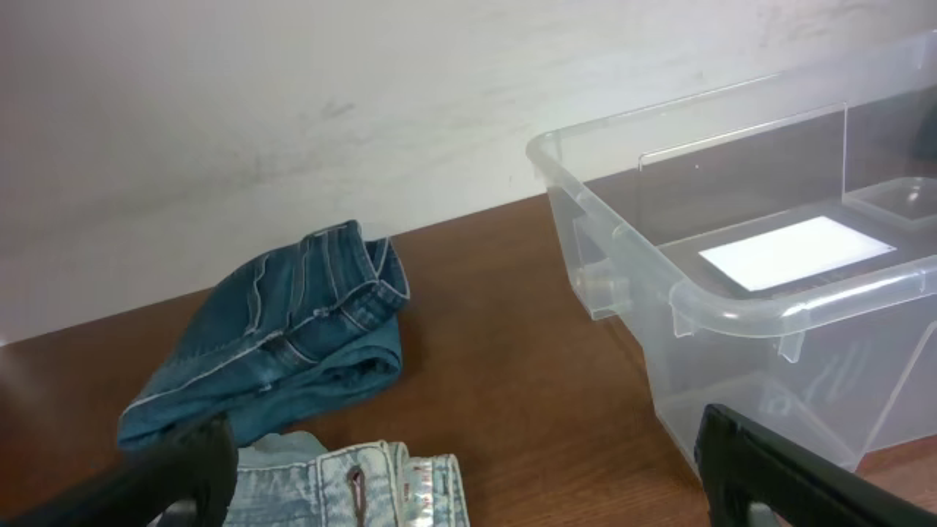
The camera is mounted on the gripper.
<question>How far are the fingers' ends from the dark jeans seen at (287,352)?</question>
<answer>Roughly 11.6 in</answer>
<question>How far are the fingers' ends from the container seen at (681,176)?</question>
<answer>Roughly 15.3 in</answer>
